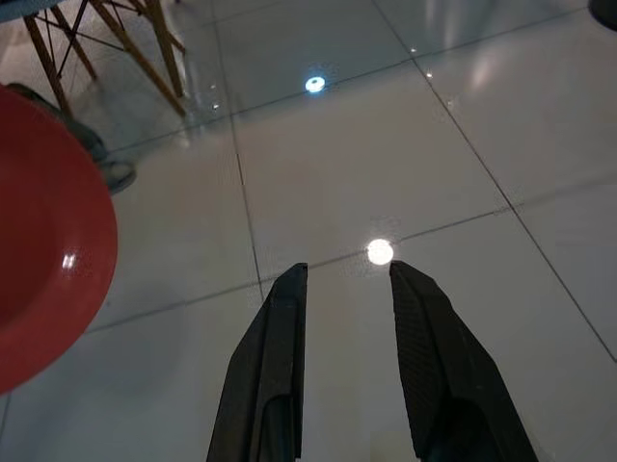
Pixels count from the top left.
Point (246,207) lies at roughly 91 cm from the camera.
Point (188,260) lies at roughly 88 cm from the camera.
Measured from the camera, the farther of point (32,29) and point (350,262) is point (32,29).
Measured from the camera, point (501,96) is 93 cm away.
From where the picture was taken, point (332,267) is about 80 cm away.
